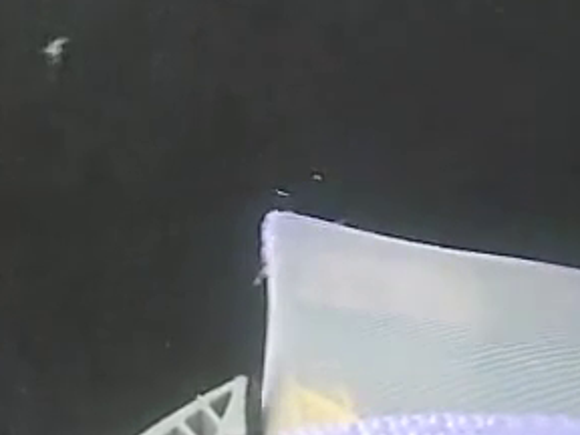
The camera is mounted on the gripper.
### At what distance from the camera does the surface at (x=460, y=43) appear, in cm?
The camera is 29.5 cm from the surface at (x=460, y=43).

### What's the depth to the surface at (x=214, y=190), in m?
Its depth is about 0.287 m.

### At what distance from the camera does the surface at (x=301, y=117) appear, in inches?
Its depth is about 11.4 in.

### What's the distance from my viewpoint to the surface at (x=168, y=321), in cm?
28.2 cm or so.

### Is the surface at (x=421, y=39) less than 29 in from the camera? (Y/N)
Y

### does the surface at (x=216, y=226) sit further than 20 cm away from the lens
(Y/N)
Y

